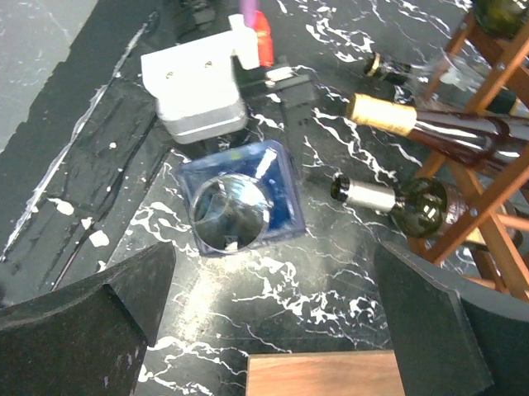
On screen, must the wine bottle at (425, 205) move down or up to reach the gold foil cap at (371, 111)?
Up
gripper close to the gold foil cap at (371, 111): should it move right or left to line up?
Right
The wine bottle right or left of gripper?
Right
